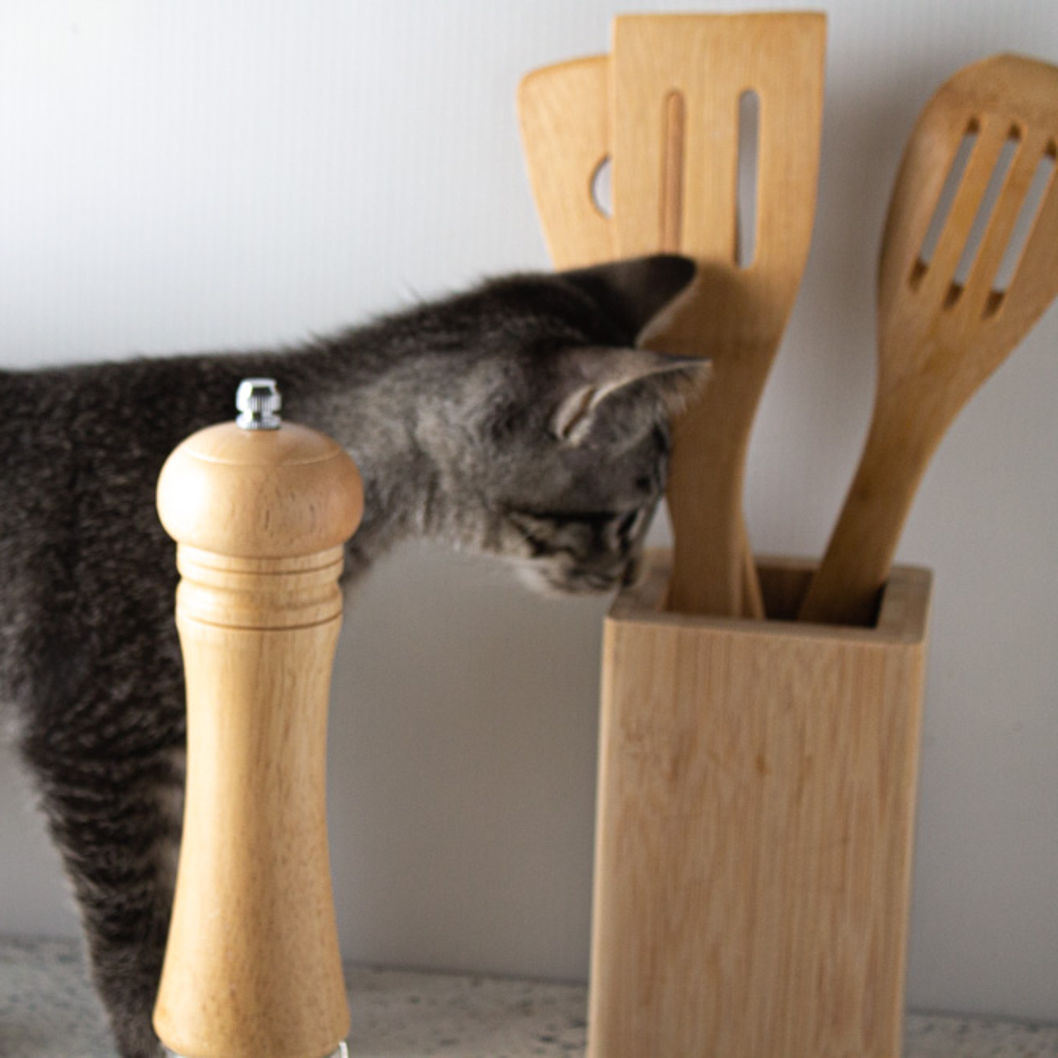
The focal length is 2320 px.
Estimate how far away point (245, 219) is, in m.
0.762
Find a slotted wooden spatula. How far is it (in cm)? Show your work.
Pixel: (700, 222)
Edges: (714, 613), (719, 18)
Apparent span = √((719 − 714)² + (613 − 18)²) = 595 px
Real span ≈ 17.9 cm
Depth = focal length × real span / apparent span = 2320 × 17.9 / 595 = 69.8 cm
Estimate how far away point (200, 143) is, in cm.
76.0
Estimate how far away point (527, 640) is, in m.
0.773
